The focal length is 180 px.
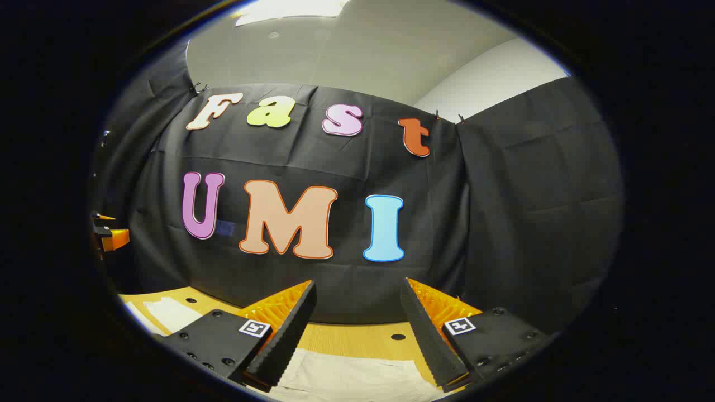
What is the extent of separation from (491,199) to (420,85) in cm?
234.5

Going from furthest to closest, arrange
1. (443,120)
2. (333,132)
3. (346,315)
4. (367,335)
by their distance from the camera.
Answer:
(443,120), (333,132), (346,315), (367,335)

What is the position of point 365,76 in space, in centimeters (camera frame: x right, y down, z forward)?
(10.4, -207.1, 191.6)

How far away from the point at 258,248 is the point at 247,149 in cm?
48.9

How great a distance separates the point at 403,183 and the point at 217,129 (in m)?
0.982

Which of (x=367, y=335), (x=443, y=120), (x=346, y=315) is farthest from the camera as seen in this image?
(x=443, y=120)

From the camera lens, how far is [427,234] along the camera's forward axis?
75.9 cm

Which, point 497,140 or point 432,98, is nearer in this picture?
point 497,140

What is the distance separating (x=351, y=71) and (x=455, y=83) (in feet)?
4.579

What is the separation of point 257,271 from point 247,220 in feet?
0.790

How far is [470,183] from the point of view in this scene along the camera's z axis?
34.87 inches

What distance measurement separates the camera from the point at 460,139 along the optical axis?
3.287 feet

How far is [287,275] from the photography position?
24.63 inches

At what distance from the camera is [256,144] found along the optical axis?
2.193ft

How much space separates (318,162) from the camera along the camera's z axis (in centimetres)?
72.1

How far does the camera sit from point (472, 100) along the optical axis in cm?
118.0

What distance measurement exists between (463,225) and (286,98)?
1204 mm

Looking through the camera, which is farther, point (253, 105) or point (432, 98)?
point (432, 98)

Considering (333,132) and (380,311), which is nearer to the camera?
(380,311)

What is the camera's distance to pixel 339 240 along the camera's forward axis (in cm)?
69.0

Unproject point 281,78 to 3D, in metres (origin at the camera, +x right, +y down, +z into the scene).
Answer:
(-1.118, -2.096, 1.783)

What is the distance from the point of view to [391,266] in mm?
688

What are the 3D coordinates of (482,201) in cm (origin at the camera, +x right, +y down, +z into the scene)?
(65.9, -2.3, 78.9)
